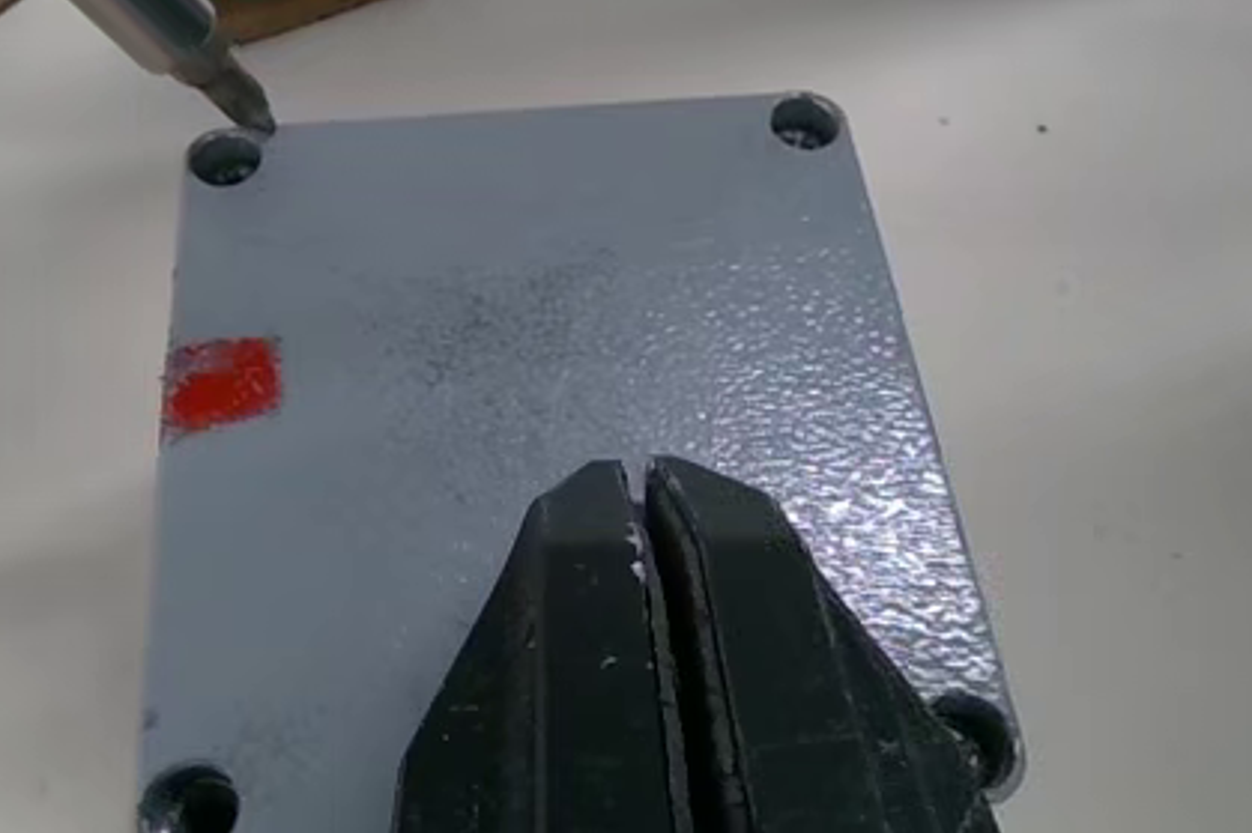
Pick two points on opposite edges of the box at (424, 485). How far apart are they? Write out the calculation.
Real size ~ 7.0 cm
Edges: (155, 559), (913, 353)
Apparent size = sqrt((913 - 155)**2 + (559 - 353)**2) = 785 px
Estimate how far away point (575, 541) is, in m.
0.086
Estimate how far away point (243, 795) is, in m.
0.087
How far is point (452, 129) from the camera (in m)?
0.121
